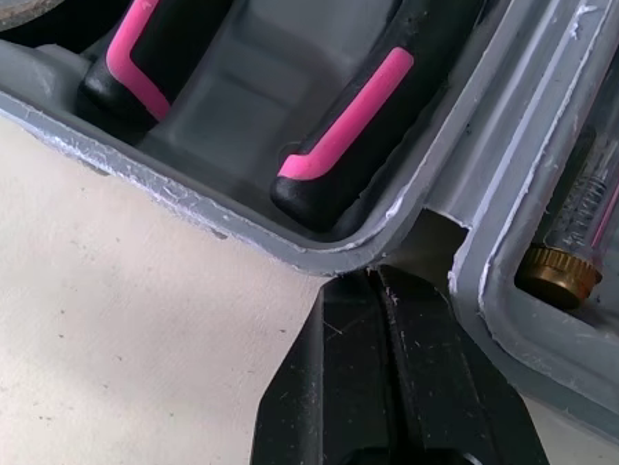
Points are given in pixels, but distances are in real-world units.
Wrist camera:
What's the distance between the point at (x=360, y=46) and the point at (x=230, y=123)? about 1.1 in
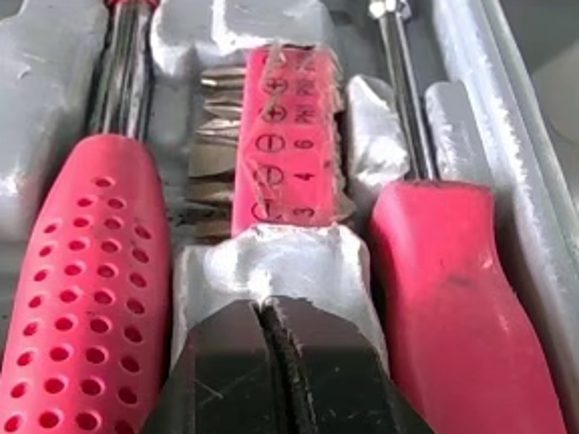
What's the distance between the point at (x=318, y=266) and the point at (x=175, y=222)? about 1.1 in
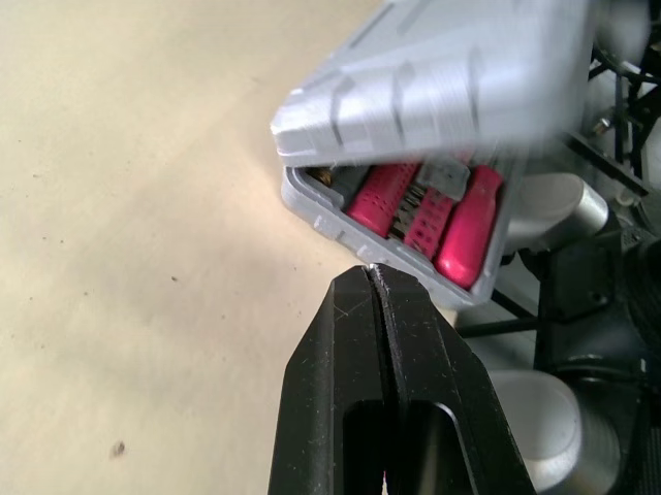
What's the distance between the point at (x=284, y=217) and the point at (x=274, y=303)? about 1.7 in
